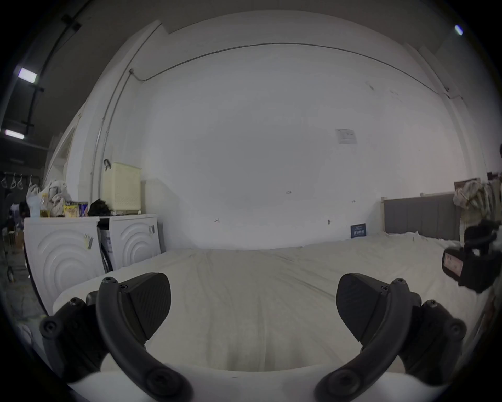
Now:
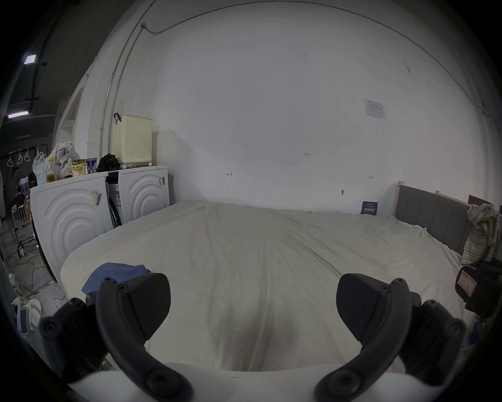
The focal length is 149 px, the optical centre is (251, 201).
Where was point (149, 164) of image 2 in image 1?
[138, 212]
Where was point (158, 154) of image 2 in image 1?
[146, 203]
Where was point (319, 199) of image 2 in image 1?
[307, 233]
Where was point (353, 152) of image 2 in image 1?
[332, 182]
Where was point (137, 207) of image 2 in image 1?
[128, 254]
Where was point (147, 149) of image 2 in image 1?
[136, 197]
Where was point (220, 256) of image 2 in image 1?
[214, 299]
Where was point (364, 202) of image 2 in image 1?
[352, 227]
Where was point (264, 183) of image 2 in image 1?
[252, 226]
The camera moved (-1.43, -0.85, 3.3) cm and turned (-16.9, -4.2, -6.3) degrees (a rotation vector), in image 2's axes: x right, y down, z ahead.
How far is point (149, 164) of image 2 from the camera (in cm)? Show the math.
Match in image 1: (138, 212)
Lens distortion: too large to triangulate
Depth: about 123.5 cm
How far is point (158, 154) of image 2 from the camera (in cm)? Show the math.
Match in image 1: (146, 203)
Lens distortion: too large to triangulate
Depth: about 137.6 cm
